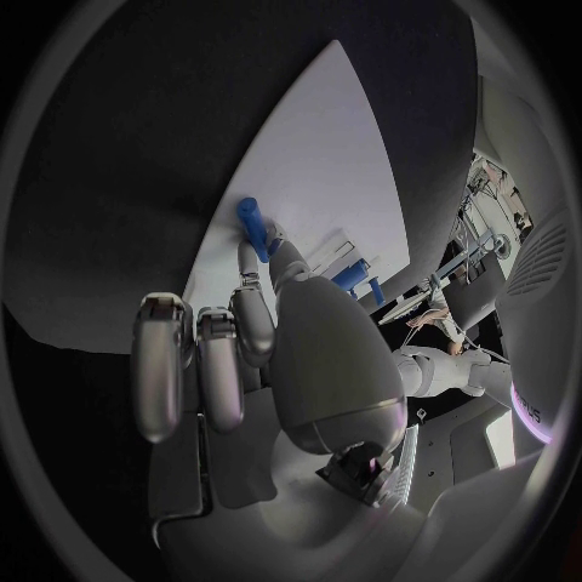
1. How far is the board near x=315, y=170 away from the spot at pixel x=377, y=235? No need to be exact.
13 cm
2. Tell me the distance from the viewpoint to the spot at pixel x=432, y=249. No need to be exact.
31 cm
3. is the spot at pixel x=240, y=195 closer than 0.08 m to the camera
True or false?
false
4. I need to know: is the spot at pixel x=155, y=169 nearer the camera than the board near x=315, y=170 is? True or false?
true
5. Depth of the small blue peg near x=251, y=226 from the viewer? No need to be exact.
11 cm
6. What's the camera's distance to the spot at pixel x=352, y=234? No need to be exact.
17 cm
